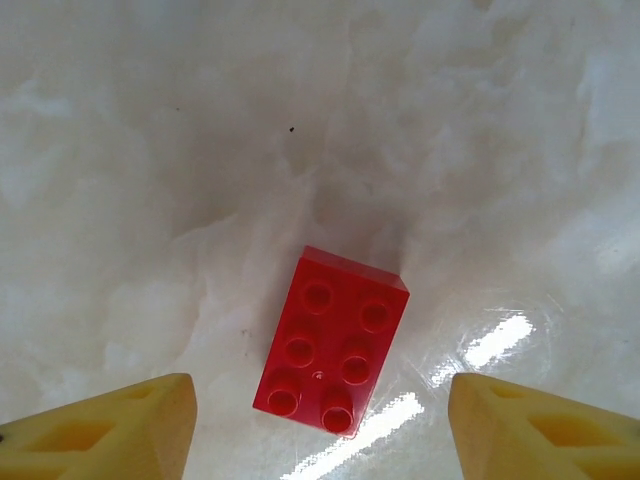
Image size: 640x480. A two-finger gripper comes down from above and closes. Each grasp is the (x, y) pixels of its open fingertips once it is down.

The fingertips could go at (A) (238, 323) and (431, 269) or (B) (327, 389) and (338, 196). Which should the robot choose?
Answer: A

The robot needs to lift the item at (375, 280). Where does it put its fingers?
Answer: [[246, 305], [411, 360]]

